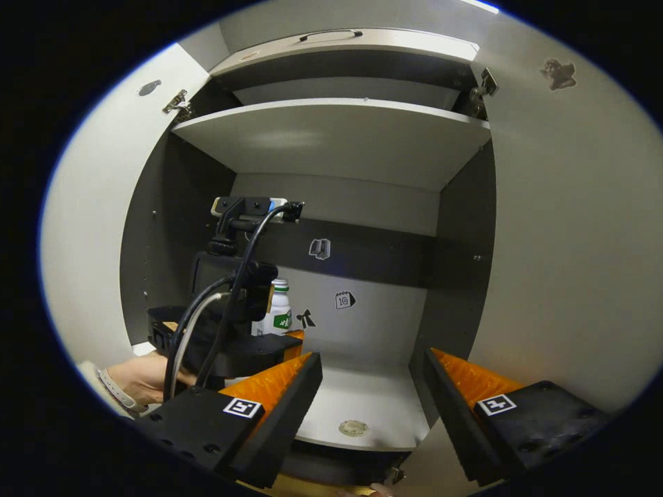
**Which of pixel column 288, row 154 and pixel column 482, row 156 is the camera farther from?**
pixel column 288, row 154

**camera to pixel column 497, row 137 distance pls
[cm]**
around 13.5cm

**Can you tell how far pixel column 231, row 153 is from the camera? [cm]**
around 38.4cm

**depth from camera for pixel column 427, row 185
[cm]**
around 38.2cm

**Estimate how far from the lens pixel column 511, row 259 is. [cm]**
around 11.6cm

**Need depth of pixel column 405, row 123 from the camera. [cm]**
around 21.9cm

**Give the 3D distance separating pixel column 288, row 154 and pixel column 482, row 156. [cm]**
around 32.0cm

